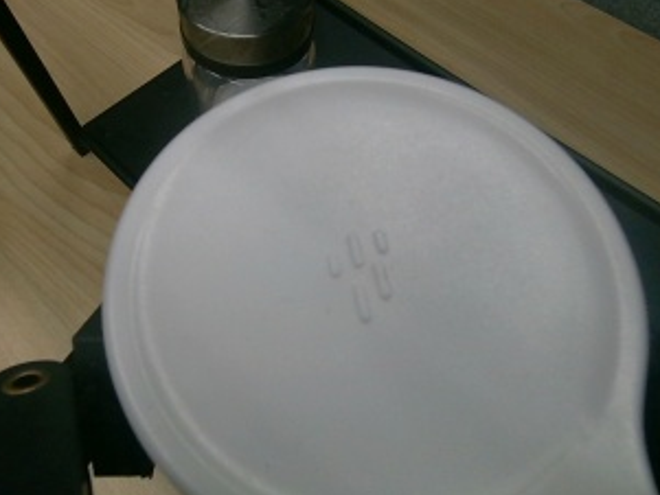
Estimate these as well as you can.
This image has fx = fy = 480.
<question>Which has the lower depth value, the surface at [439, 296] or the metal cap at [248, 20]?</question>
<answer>surface at [439, 296]</answer>
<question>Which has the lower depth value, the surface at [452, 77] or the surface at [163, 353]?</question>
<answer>surface at [163, 353]</answer>
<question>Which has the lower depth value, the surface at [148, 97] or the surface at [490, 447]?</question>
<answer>surface at [490, 447]</answer>
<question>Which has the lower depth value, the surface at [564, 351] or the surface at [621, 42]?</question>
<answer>surface at [564, 351]</answer>
